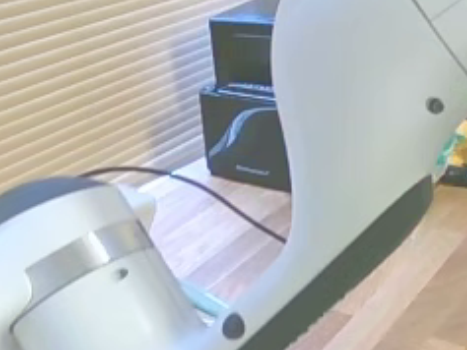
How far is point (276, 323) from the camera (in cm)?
39.1
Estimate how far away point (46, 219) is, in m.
0.43
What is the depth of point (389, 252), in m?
0.38
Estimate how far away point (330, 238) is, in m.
0.37
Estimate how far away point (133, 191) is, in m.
0.62
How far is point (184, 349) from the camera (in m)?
0.43
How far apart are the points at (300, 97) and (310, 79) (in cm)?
1.0
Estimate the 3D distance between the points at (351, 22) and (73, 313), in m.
0.22
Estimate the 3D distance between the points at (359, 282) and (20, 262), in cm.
18.5
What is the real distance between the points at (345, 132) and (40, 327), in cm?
20.6
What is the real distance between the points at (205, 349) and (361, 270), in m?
0.10
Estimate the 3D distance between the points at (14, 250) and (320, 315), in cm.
17.2
